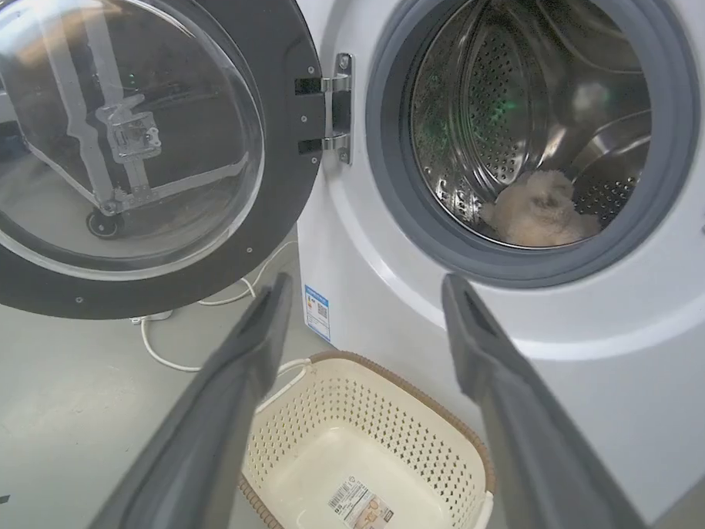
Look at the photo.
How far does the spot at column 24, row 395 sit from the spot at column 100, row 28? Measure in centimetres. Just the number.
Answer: 71.2
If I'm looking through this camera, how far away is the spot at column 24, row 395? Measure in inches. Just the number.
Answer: 27.0
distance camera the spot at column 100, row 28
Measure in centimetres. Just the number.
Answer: 29.9
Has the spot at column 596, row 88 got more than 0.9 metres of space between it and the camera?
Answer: no
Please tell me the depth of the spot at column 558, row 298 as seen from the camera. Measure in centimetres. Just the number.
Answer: 39.7
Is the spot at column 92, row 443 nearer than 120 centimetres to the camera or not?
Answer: yes
